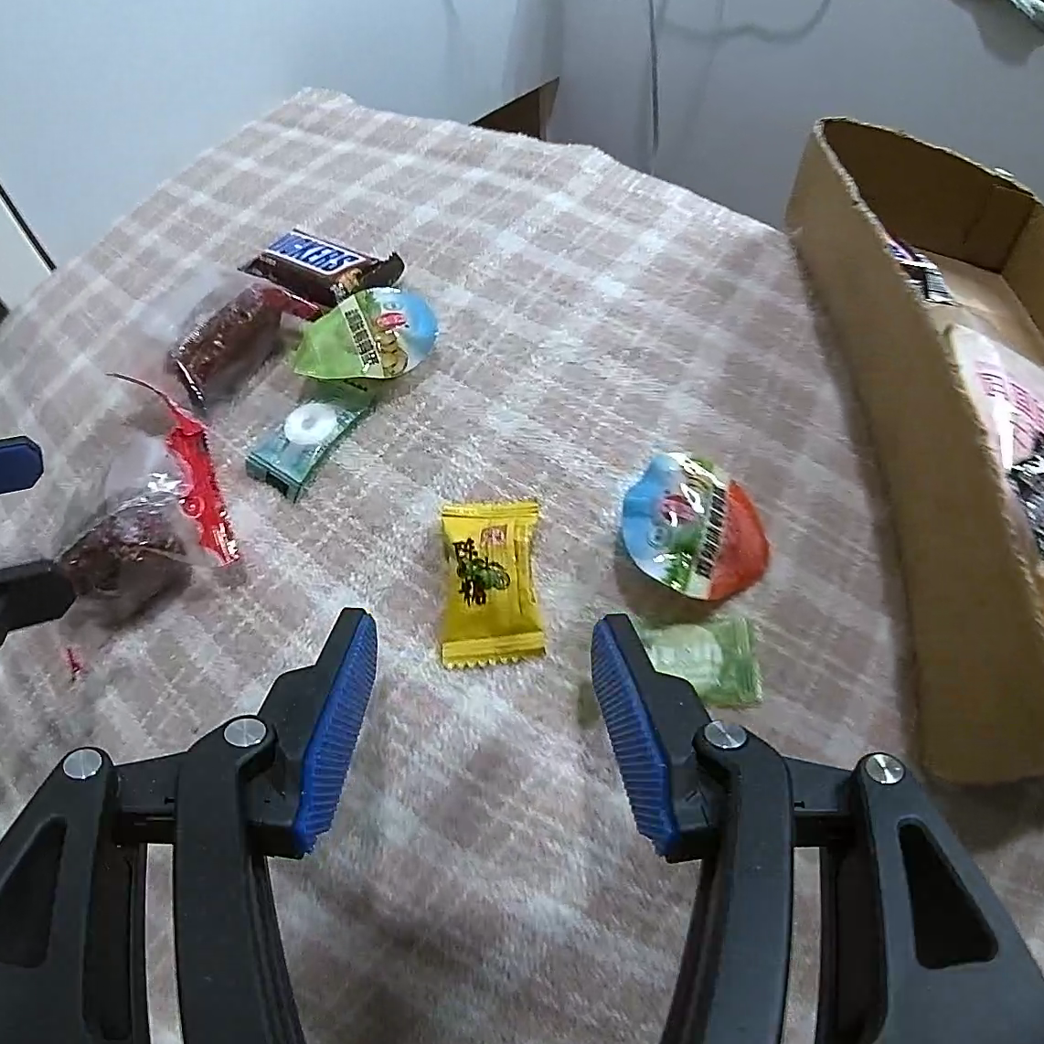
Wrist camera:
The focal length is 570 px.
[request] To make the centring error on the cardboard box @ (955, 488) worse, should the camera be rotated left or right?
[reply] Left.
[request] If air were blown at the cardboard box @ (955, 488) from the photo's middle outward, which way would the cardboard box @ (955, 488) be pushed, left or right?
[reply] Right.
